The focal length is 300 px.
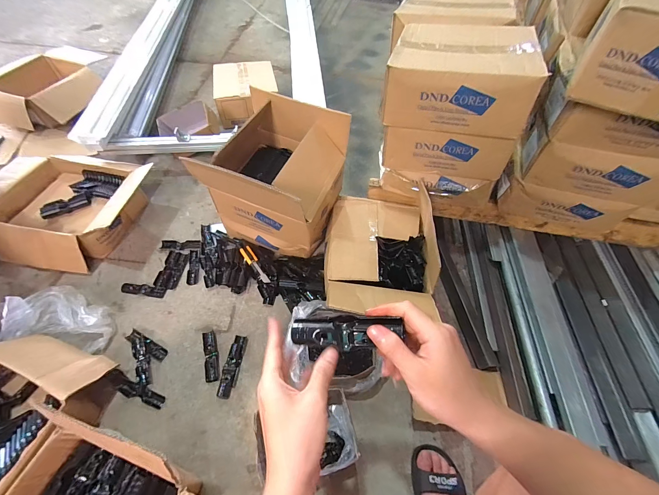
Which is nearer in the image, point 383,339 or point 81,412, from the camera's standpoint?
point 383,339

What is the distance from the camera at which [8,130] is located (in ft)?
4.173

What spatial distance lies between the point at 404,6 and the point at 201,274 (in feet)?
3.313

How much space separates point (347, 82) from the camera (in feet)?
5.310

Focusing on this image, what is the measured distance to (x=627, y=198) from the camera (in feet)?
2.551

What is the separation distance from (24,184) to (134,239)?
391 millimetres

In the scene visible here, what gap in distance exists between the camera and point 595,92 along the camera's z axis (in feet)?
1.770

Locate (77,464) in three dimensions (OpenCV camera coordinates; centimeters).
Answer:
(-51.7, 44.4, 60.8)

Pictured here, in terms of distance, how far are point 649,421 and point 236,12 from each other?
9.206 feet

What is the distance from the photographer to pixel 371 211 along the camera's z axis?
926mm

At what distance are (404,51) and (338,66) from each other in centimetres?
122.4

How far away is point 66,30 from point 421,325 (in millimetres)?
2667

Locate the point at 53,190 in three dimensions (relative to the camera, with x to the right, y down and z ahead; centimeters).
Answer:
(-97.8, -20.3, 105.0)

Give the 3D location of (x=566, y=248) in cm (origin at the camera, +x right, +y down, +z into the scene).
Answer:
(75.7, 0.3, 94.8)

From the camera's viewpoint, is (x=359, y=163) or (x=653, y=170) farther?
(x=359, y=163)

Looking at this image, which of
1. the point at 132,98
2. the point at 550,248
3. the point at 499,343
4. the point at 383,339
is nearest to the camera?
the point at 383,339

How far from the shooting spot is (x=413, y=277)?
0.823 metres

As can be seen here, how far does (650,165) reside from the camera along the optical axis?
675 mm

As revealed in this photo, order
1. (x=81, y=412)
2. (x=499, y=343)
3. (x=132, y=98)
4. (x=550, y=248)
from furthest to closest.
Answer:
(x=132, y=98) → (x=550, y=248) → (x=499, y=343) → (x=81, y=412)

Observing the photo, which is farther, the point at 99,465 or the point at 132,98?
the point at 132,98

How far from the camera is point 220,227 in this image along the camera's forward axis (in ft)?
3.421

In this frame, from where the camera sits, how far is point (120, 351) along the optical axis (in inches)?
31.27

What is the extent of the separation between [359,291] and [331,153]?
394 mm
